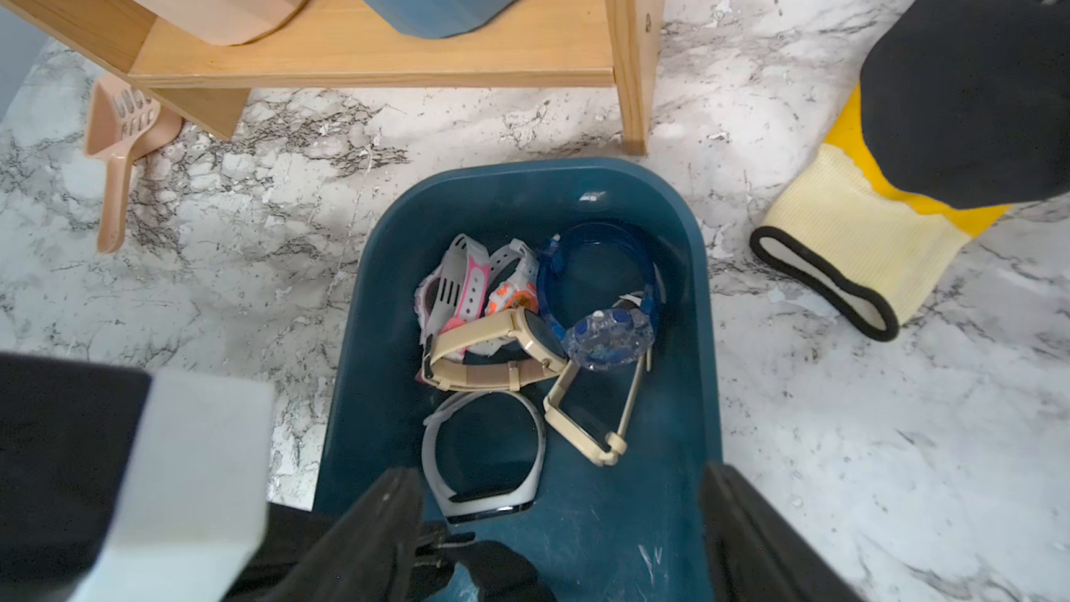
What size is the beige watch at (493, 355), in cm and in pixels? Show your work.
Actual size ~ 6.8 cm
Edge pixels: (424, 381), (554, 334)
Size in the image = sqrt((554 - 424)**2 + (381 - 334)**2) = 138 px
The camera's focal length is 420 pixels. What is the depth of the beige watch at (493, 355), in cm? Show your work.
Depth = focal length * actual size / size in the image = 420 * 6.8 / 138 = 20.7 cm
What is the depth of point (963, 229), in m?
0.20
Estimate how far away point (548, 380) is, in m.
0.23
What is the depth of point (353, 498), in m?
0.19
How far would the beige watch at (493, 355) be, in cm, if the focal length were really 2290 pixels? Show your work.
Depth = focal length * actual size / size in the image = 2290 * 6.8 / 138 = 112.8 cm
